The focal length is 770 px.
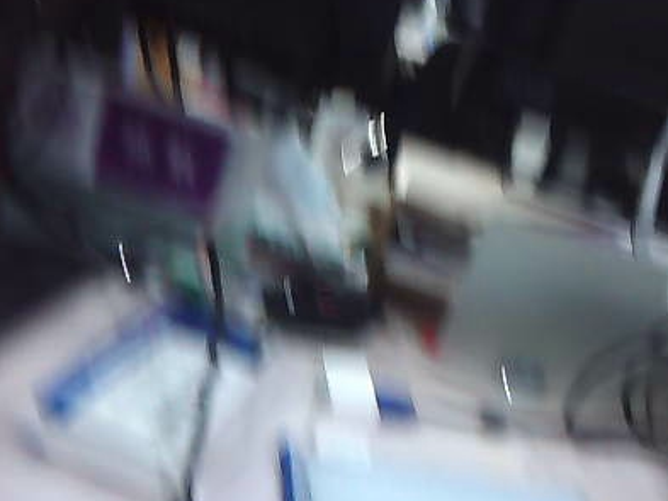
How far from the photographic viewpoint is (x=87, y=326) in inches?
24.28

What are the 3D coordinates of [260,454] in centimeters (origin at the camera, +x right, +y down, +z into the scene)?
(-5.0, 13.9, 53.1)

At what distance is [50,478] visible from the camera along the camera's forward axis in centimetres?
45.7

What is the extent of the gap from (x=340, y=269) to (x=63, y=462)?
1.092ft

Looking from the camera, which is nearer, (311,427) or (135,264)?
(311,427)

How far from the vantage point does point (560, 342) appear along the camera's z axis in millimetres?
705

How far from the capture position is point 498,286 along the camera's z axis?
697 millimetres

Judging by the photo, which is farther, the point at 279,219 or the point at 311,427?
the point at 279,219

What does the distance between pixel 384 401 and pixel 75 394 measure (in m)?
0.24

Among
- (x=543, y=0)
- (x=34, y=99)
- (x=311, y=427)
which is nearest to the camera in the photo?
(x=311, y=427)

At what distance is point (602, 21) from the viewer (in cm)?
73.9

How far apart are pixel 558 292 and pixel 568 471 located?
6.23 inches

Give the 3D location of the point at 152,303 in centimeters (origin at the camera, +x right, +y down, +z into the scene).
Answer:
(-15.7, 4.6, 68.0)

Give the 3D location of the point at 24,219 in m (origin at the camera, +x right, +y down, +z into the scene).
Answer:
(-0.269, -0.027, 0.695)

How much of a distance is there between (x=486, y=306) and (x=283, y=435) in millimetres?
245

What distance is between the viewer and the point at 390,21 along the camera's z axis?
0.70 metres

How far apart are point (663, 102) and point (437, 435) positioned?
16.32 inches

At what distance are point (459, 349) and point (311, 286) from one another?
153 millimetres

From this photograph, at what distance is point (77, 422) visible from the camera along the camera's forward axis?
1.553 ft

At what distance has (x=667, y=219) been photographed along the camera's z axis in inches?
31.68

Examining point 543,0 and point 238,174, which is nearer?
point 238,174

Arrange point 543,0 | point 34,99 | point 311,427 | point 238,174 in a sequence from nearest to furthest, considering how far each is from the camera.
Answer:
point 311,427
point 34,99
point 238,174
point 543,0

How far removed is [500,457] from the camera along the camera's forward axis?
0.61 m
